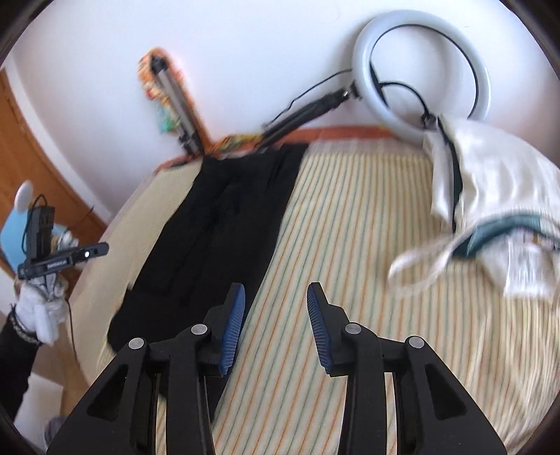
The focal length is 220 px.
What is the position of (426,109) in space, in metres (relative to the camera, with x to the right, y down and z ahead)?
(0.288, -0.241, 0.290)

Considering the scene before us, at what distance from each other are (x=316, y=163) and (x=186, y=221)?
23.2 cm

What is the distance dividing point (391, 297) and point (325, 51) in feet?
1.376

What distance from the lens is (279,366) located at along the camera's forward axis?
16.4 cm

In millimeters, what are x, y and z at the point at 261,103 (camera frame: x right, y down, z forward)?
(-37, -293, 420)

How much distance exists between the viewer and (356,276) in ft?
0.651

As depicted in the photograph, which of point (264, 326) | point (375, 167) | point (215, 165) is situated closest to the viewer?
point (264, 326)

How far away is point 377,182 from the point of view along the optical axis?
10.69 inches

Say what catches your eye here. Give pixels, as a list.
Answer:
- white ring light (420, 70)
- wooden door (39, 168)

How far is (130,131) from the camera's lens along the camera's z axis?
559 mm

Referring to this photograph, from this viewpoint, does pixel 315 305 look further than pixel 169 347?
Yes

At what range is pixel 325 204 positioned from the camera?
273 millimetres

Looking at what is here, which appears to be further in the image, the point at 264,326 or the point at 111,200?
the point at 111,200

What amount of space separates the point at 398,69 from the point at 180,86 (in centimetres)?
47.7

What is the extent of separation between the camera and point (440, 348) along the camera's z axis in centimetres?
12.4

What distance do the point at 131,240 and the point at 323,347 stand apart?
43.9 cm

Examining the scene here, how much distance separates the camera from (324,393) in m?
0.137

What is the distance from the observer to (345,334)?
0.242ft
